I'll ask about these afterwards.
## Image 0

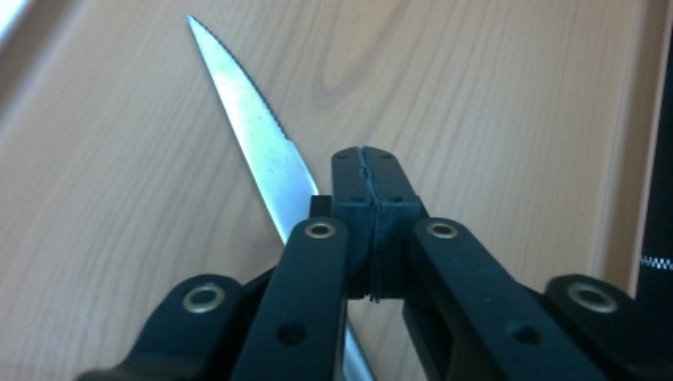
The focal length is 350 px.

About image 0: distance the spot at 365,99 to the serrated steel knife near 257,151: 53 mm
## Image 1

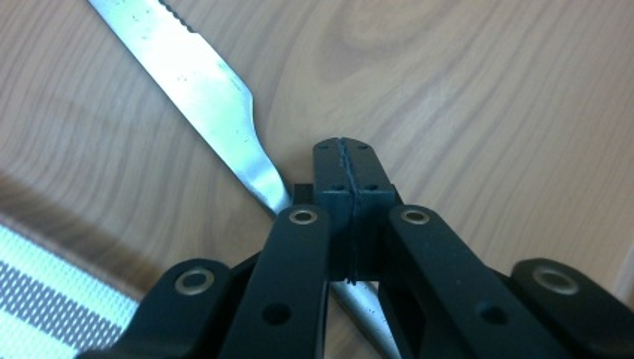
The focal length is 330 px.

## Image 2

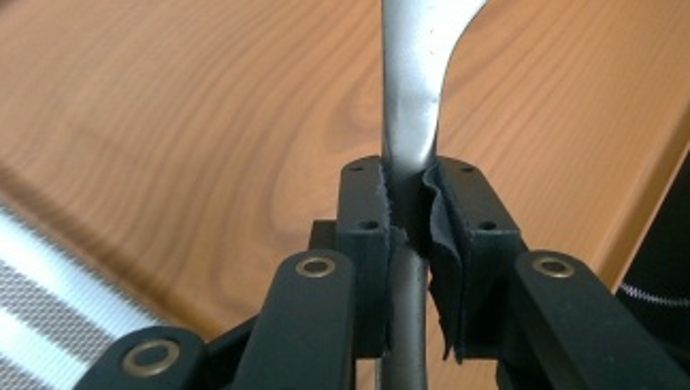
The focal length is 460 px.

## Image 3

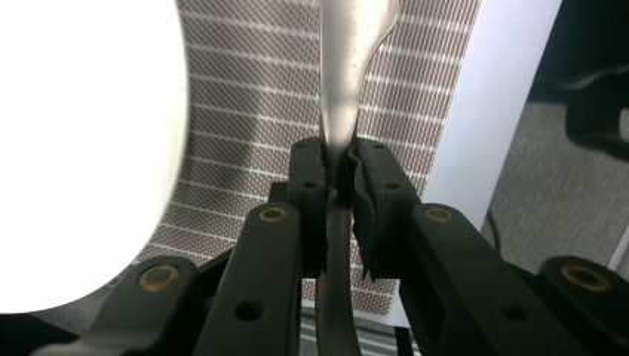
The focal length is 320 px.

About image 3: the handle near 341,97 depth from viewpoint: 102 mm
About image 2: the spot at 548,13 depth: 238 mm
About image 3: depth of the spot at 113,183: 147 mm
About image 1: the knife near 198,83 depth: 105 mm
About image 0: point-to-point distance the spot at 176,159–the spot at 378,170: 90 mm
